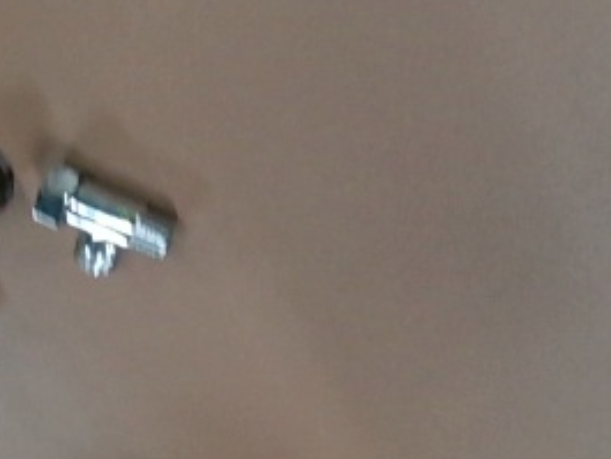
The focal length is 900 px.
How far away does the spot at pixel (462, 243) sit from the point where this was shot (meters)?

Maybe 0.360m.

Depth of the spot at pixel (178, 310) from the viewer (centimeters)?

41.1cm.

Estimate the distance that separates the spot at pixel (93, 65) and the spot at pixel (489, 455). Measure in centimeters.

My estimate is 24.9cm.

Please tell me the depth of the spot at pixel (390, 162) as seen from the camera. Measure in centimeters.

The spot at pixel (390, 162) sits about 34.7cm away.

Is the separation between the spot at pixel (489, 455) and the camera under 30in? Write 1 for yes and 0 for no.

1

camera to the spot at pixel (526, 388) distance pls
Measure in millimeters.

393mm or so.

